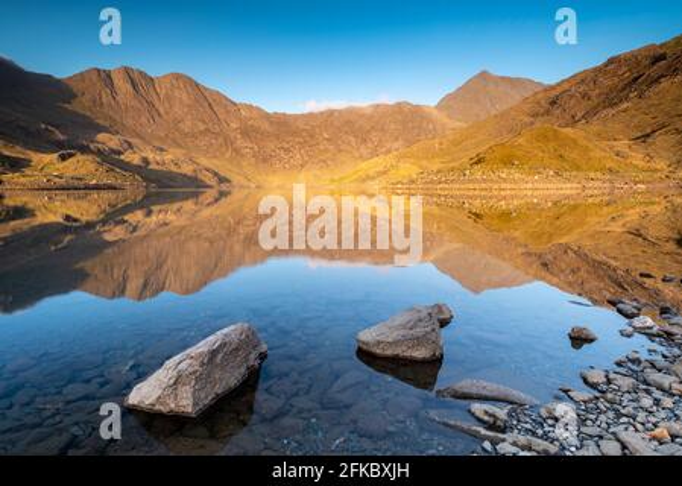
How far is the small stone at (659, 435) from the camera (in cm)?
772.5
